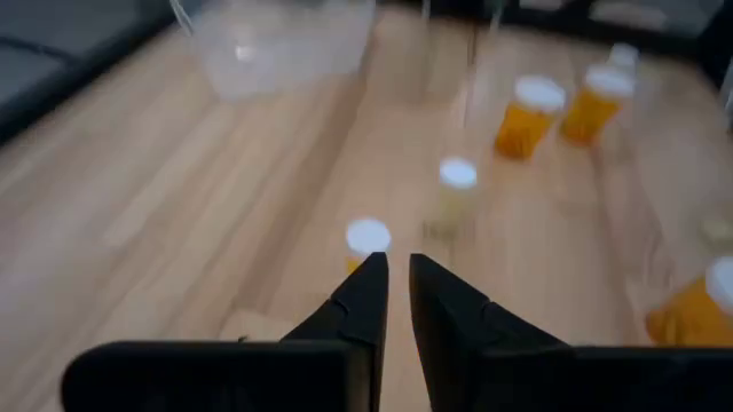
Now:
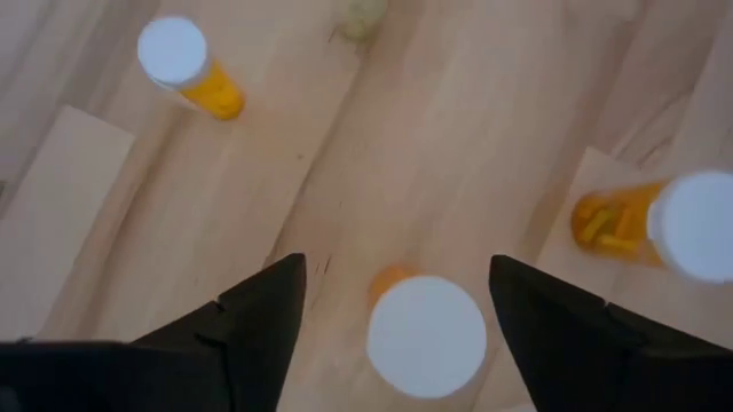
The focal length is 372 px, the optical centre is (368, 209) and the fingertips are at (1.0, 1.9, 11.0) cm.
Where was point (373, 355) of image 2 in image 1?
out of view
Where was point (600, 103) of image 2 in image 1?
[614, 250]
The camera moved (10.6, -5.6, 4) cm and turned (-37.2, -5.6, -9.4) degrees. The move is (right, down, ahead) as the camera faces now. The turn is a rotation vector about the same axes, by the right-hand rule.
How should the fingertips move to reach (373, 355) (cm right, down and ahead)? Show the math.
Same point in image 1: out of view, so can't triangulate
Estimated depth ≈ 14.3 cm
Right of the camera = (x - centre x) · depth / focal length = (373 - 368) · 14.3 / 372 = 0.2 cm
Down from the camera = (y - centre y) · depth / focal length = (355 - 209) · 14.3 / 372 = 5.6 cm
From the fingertips = (right, down, depth) - fingertips = (0.2, 5.6, 14.3) - (1.0, 1.9, 11.0) = (-0.8, 3.7, 3.3) cm
Would the fingertips close on that exact spot? no
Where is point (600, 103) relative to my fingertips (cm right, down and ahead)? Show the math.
Same point in image 1: (614, 250)
Lens distortion: small
Corrected for the turn = (614, 250) rotated by (37.2, 5.6, 9.4) degrees = (715, 37)
Disparity in x = 715 - 600 = 115 px
Pixels from centre = 715 - 368 = 347 px
Depth = (focal length · move right - pixels from centre · move ahead) / disparity = (372 · 10.6 - 347 · 4) / 115 = (3943.2 - 1388) / 115 = 2555.2 / 115 = 22.2 cm
Right of the camera ≈ 14.0 cm
Down from the camera ≈ -6.4 cm
From the fingertips = (right, down, depth) - fingertips = (14.0, -6.4, 22.2) - (1.0, 1.9, 11.0) = (13.0, -8.3, 11.2) cm
Would the fingertips close on that exact spot? no
